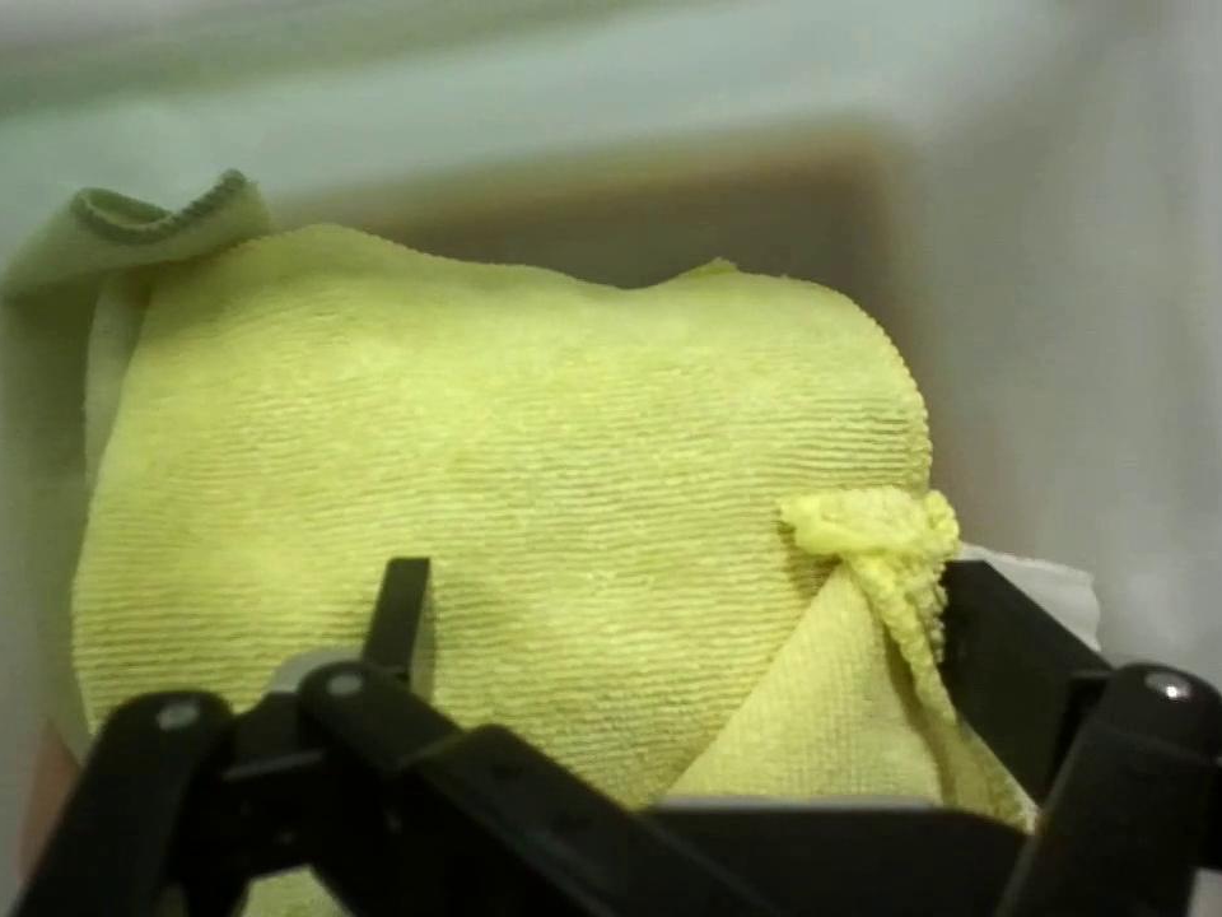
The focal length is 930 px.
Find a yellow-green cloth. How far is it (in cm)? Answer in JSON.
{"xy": [638, 454], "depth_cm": 16.8}
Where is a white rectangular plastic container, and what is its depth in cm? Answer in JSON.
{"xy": [1006, 161], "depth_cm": 19.7}
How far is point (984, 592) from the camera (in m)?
0.144
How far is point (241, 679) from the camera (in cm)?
16.0
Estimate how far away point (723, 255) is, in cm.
24.1
